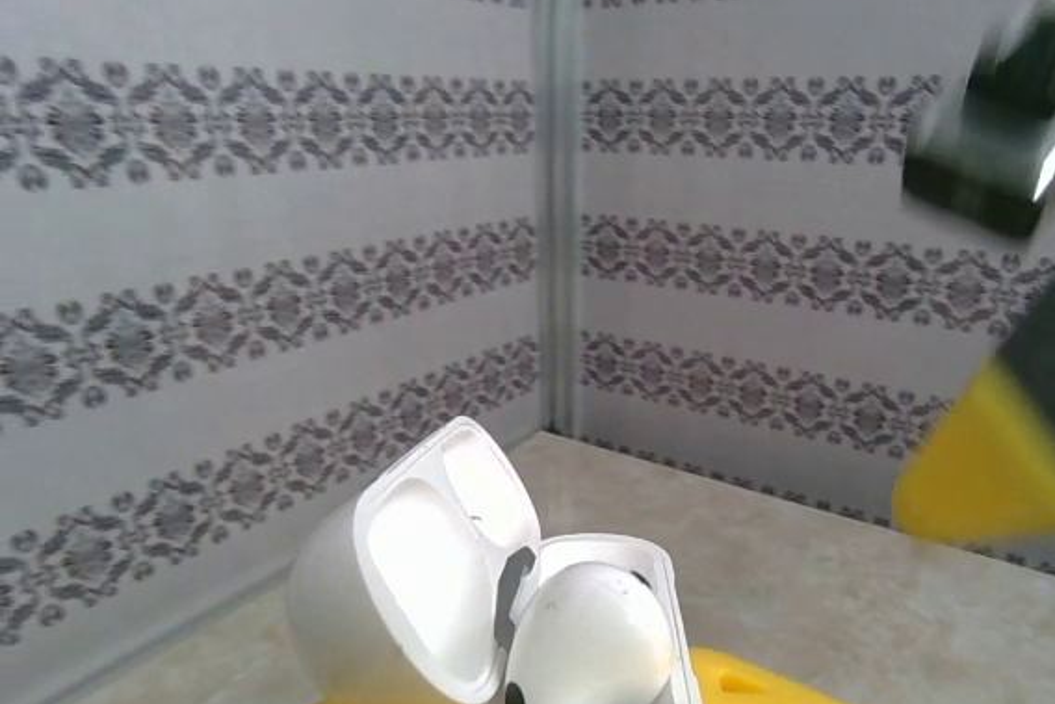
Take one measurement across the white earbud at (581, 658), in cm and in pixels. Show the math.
Physical size: about 1.5 cm
Edges: (511, 644), (667, 676)
Size in the image = sqrt((667 - 511)^2 + (676 - 644)^2) = 159 px
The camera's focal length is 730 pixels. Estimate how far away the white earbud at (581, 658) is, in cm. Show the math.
Distance from the camera = focal length * physical size / size in the image = 730 * 1.5 / 159 = 6.9 cm
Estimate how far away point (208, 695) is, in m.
0.46
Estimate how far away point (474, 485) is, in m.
0.10
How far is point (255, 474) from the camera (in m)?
0.58
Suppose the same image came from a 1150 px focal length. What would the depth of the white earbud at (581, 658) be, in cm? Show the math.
Distance from the camera = focal length * physical size / size in the image = 1150 * 1.5 / 159 = 10.8 cm
